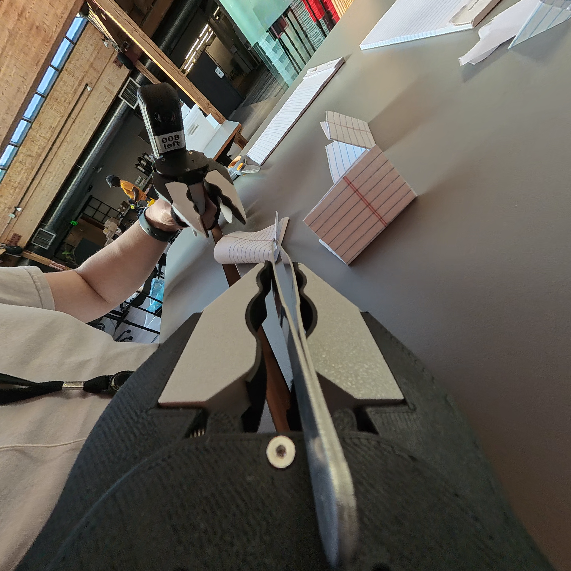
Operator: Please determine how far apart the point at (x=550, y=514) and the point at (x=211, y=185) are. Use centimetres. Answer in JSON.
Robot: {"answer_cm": 37.7}
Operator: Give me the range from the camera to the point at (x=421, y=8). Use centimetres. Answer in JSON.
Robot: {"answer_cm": 26.9}
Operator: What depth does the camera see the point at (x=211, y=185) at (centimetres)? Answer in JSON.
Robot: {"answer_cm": 32.9}
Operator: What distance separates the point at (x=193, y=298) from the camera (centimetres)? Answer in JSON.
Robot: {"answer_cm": 35.5}
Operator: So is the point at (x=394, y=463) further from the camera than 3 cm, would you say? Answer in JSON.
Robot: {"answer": true}
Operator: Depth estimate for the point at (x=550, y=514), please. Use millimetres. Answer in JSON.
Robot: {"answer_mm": 73}
